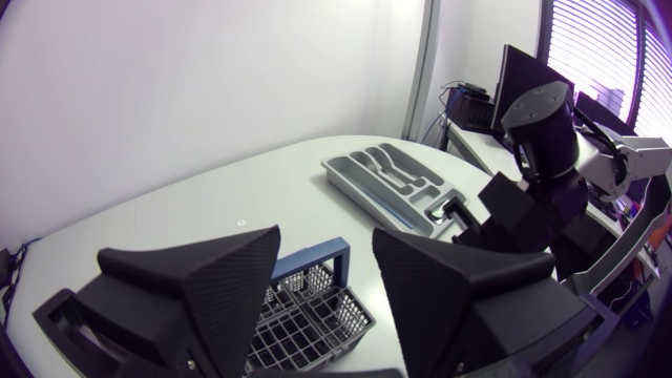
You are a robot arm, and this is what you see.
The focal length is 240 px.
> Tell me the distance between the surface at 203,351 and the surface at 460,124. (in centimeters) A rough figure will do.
It comes to 144 cm.
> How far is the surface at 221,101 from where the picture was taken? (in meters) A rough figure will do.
About 0.63 m from the camera.
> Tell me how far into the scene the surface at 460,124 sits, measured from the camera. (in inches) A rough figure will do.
The camera is 47 in from the surface at 460,124.
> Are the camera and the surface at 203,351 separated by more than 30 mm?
yes
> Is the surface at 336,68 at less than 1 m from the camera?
yes
